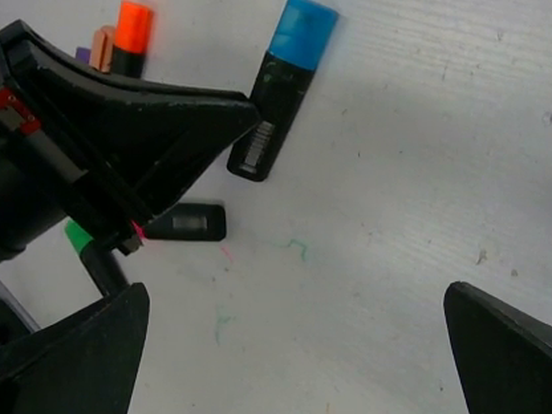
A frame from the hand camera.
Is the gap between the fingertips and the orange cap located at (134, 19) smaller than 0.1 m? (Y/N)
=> N.
